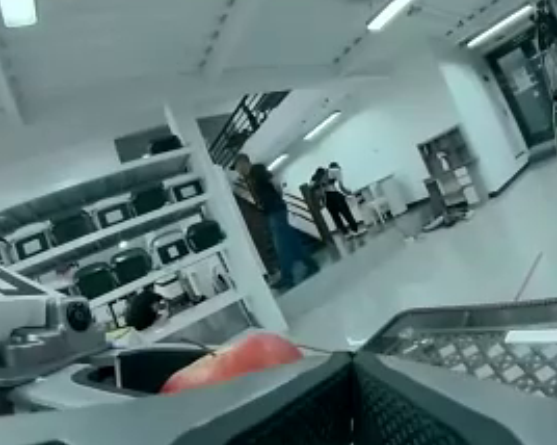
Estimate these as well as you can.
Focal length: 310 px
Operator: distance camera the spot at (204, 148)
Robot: 3.144 m
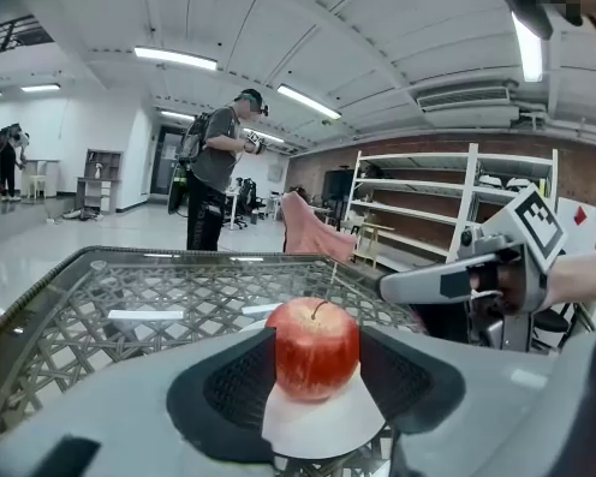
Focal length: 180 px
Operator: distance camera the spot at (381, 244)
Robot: 3.412 m
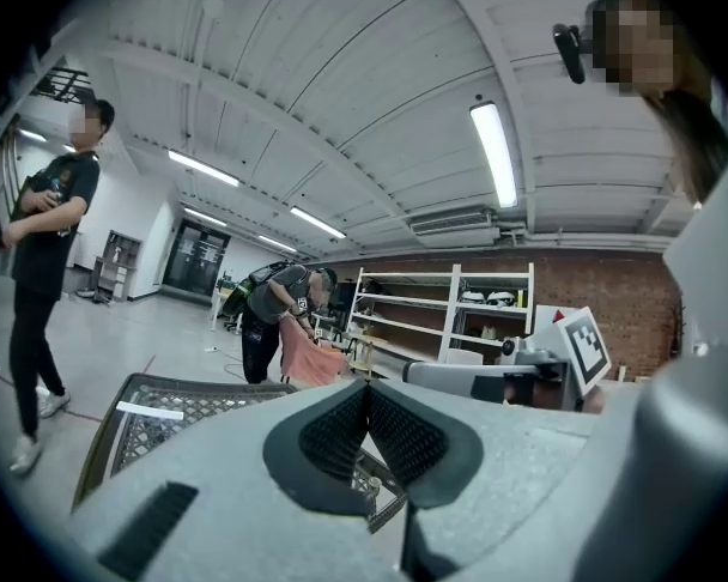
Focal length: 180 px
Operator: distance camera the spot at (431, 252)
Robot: 3.561 m
